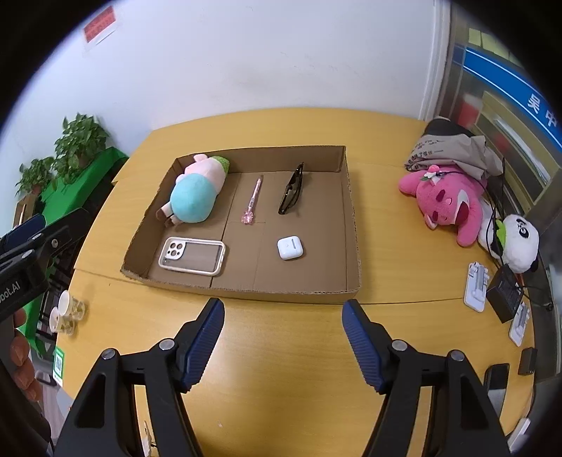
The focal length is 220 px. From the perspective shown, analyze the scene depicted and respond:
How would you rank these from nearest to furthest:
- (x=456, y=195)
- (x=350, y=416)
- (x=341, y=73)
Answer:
(x=350, y=416)
(x=456, y=195)
(x=341, y=73)

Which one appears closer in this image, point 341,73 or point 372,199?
point 372,199

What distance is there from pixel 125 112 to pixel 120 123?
81 mm

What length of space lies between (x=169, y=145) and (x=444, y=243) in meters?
0.93

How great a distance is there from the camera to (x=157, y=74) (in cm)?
56.6

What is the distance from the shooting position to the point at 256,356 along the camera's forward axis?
1.027 feet

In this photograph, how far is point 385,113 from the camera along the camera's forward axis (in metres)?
0.67

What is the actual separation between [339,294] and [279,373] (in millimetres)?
159

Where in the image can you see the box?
[353,225]

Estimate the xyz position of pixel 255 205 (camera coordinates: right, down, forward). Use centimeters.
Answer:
(-5.7, -7.2, 47.2)

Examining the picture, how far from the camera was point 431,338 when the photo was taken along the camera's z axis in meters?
0.28

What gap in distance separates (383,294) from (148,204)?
625 millimetres

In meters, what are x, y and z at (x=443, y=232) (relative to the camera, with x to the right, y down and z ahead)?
(0.367, -0.014, 0.385)

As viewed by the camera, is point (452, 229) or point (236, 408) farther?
point (452, 229)

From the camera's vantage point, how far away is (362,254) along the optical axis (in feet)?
1.27

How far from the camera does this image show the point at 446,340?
273 mm

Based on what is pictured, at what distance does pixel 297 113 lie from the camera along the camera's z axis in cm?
69.5

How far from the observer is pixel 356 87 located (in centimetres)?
64.0
